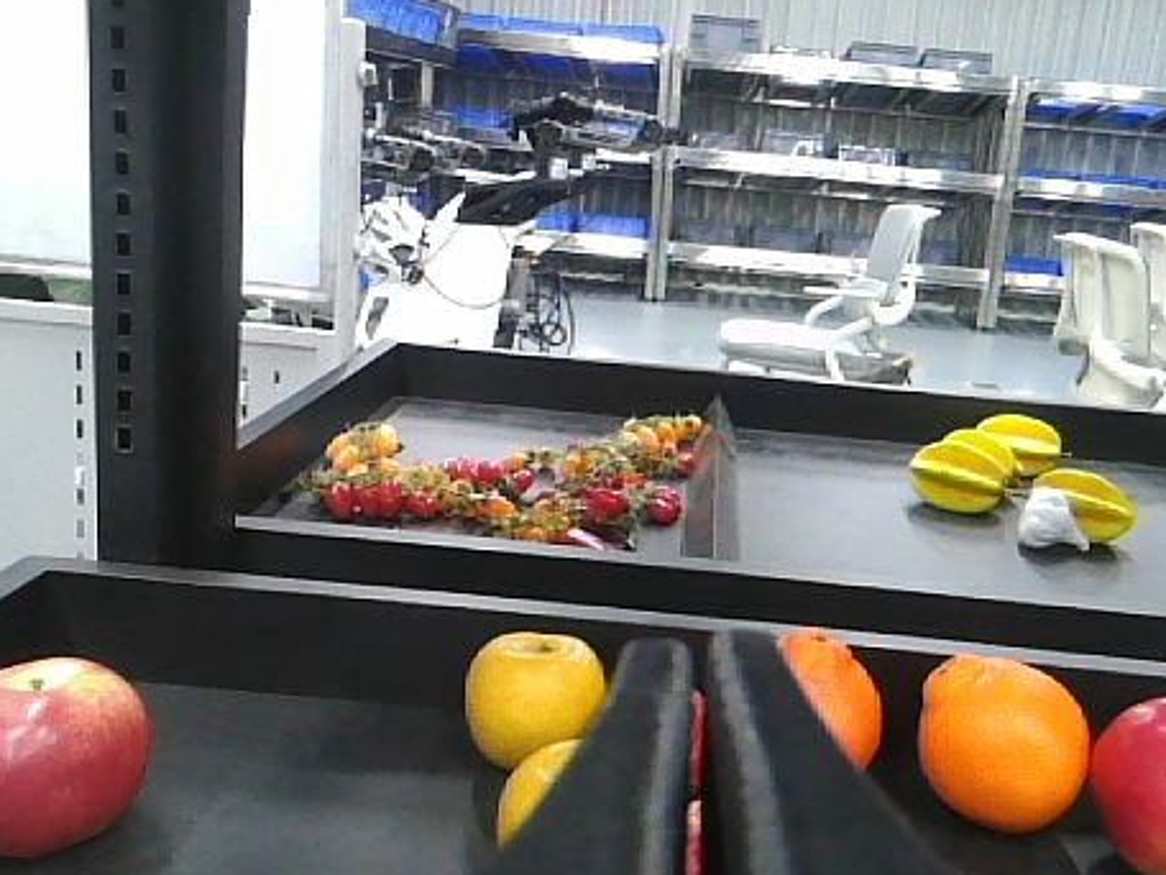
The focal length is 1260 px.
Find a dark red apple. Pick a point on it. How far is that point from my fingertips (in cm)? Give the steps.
Where the fingertips would meet: at (701, 717), depth ≈ 12.0 cm
Dark red apple: at (39, 758), depth ≈ 57.2 cm
Ahead = object depth − fingertip depth = 57.2 − 12.0 = 45.2 cm
Right of the fingertips ≈ -29.6 cm
Down from the fingertips ≈ 13.0 cm
Total distance = √(ahead² + right² + down²) = √(45.2² + (-29.6)² + 13.0²) = 55.6 cm
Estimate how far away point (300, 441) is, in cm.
119.8
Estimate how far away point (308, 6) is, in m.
1.36
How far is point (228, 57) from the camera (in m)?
0.78
